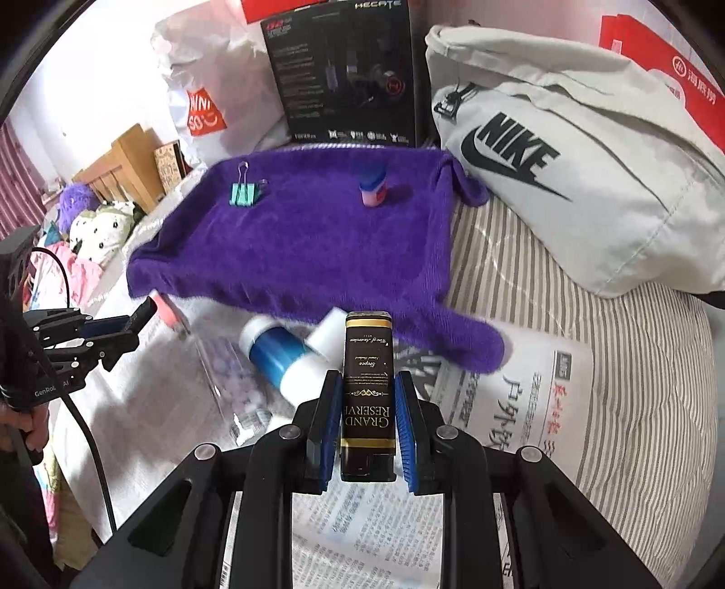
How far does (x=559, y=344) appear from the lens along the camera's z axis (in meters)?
0.167

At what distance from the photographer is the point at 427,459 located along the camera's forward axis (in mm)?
68

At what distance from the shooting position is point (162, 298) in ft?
0.791

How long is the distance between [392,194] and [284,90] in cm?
25.8

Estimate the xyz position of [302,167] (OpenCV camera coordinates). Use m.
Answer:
(-0.084, -0.179, 0.315)

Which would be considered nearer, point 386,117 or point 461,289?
point 461,289

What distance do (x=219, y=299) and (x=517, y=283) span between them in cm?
26.3

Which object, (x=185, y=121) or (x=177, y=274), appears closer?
(x=177, y=274)

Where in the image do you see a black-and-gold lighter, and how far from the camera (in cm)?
(367, 399), 11.0 cm

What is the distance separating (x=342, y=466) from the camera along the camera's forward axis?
99mm

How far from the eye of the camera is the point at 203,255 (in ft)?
0.892

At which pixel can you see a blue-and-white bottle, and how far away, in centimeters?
(285, 357), 16.3 centimeters

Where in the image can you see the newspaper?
[535, 407]

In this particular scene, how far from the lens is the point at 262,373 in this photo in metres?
0.170

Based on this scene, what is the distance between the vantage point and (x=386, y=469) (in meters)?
0.098

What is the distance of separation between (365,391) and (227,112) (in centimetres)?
42.3

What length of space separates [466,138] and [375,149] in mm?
103

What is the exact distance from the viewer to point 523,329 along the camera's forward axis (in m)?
0.183

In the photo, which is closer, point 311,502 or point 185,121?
point 311,502

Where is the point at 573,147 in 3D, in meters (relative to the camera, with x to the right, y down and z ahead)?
(0.159, -0.125, 0.145)
